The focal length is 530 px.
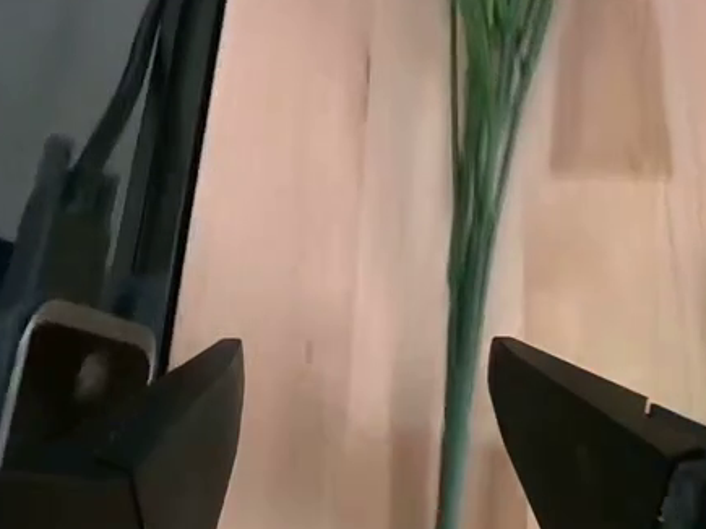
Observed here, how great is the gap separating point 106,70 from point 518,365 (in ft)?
0.54

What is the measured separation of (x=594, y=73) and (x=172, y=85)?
0.13m

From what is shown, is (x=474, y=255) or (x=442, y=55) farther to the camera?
(x=442, y=55)

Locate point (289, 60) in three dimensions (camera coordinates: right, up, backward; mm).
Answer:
(-20, 65, -167)

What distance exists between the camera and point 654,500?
6.2 centimetres

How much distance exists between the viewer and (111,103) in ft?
0.57

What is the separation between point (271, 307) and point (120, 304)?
1.77 inches

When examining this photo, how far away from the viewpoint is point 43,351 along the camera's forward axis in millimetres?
97

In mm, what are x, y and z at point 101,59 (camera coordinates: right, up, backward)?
(-89, 72, -180)

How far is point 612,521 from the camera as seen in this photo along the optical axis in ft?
0.23

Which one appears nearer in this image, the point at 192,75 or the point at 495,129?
the point at 495,129

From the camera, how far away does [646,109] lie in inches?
5.81

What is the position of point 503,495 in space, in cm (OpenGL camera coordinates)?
(3.5, -5.4, -12.3)

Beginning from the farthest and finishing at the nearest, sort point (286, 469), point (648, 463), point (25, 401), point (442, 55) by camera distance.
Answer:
point (442, 55) → point (286, 469) → point (25, 401) → point (648, 463)

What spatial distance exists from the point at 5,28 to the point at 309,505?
0.667 ft

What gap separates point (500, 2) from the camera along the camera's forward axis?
0.526ft

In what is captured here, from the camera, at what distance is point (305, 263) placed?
0.15 m

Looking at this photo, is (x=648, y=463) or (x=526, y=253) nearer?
(x=648, y=463)

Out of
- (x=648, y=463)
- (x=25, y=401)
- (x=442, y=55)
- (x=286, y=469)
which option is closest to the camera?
(x=648, y=463)

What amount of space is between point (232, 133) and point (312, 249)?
47 mm

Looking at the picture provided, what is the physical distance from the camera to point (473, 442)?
0.418ft

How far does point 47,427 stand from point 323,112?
111mm

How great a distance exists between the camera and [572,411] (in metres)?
0.08
